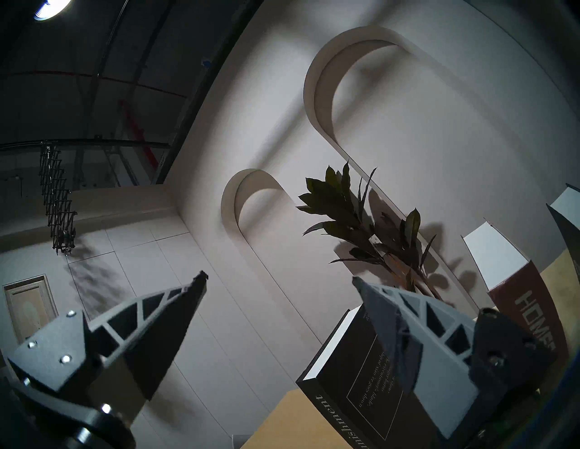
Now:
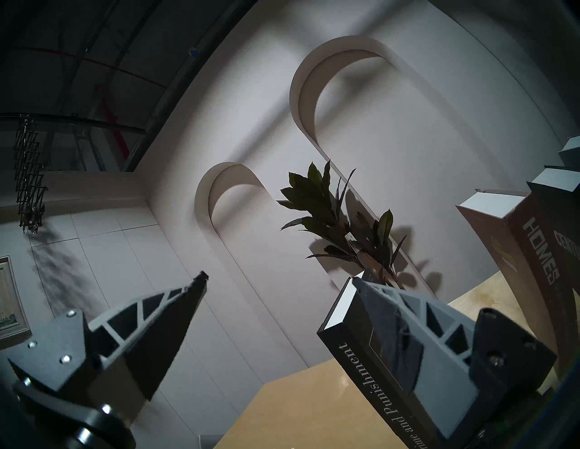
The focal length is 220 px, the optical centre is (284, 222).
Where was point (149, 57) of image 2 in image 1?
[167, 69]
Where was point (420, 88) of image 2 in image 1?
[440, 75]
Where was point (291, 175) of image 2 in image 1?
[308, 180]
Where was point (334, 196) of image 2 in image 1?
[356, 196]
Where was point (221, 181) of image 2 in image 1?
[245, 187]
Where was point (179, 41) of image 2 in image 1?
[193, 50]
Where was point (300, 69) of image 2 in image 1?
[312, 67]
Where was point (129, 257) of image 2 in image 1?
[163, 265]
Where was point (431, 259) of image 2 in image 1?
[464, 257]
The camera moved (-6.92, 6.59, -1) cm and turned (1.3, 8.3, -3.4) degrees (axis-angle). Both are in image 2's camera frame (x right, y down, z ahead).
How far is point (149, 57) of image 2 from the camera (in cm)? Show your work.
Same point in image 1: (167, 69)
Lens distortion: too large to triangulate
Estimated depth: about 282.3 cm
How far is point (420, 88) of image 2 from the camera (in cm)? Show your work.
Same point in image 1: (440, 75)
Lens distortion: too large to triangulate
Estimated depth: about 130.9 cm
